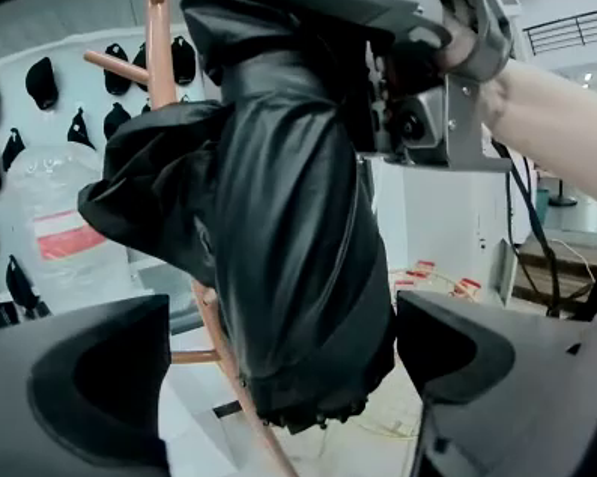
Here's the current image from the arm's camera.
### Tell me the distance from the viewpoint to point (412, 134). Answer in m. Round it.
0.12 m.

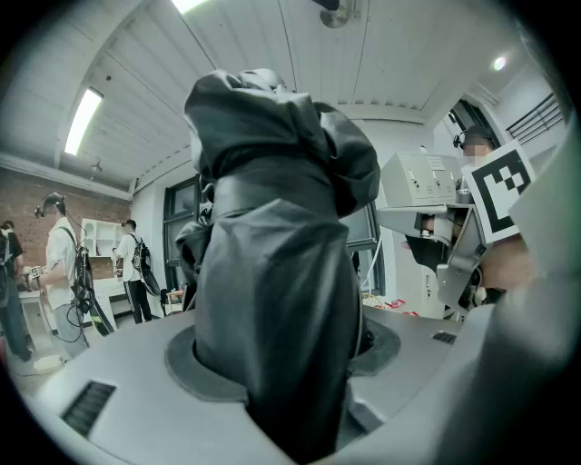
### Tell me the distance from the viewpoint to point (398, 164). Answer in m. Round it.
0.93 m.

